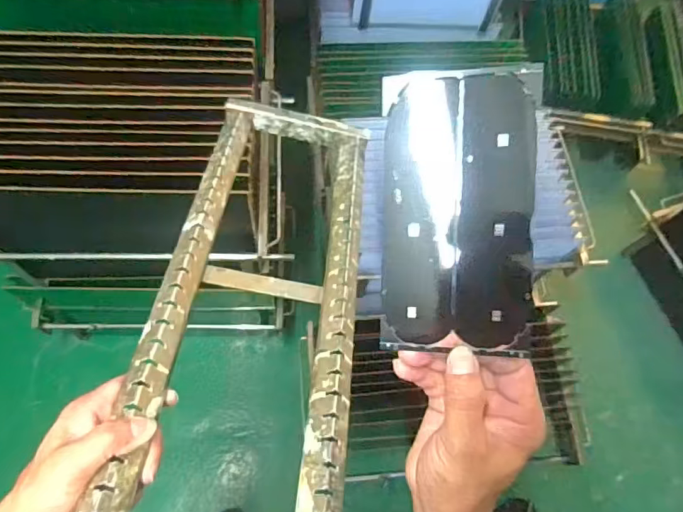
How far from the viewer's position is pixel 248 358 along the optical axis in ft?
5.02

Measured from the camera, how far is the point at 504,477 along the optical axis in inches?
11.38

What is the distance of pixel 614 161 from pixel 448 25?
0.76 meters

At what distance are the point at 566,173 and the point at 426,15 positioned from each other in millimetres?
694

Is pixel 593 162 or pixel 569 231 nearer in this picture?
pixel 569 231

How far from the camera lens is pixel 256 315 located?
142.5 centimetres

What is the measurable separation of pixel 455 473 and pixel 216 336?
130.2 centimetres

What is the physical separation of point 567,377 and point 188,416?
107.2 centimetres

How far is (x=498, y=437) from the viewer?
0.29m

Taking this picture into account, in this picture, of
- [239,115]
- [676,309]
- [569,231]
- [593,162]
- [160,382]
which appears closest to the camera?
[160,382]

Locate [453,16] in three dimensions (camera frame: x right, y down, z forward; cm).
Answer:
(32.8, -71.1, 154.9)

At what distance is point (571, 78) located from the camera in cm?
173.1

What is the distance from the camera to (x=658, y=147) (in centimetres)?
172.2

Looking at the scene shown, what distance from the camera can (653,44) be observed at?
174.1 cm

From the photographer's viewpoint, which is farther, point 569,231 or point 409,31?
point 409,31

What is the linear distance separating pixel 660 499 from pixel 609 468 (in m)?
0.15

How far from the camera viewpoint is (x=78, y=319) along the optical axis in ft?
4.56

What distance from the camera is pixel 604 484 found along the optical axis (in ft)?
4.71

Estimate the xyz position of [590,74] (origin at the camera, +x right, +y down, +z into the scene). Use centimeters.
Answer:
(81.7, -59.3, 172.7)

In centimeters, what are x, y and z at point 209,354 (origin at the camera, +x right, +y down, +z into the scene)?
(-41.6, 30.8, 149.3)

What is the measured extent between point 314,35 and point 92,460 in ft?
5.62

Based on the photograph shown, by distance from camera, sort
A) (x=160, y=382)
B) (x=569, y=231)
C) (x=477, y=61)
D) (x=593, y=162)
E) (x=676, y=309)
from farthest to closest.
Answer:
1. (x=593, y=162)
2. (x=676, y=309)
3. (x=477, y=61)
4. (x=569, y=231)
5. (x=160, y=382)

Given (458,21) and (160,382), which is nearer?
(160,382)
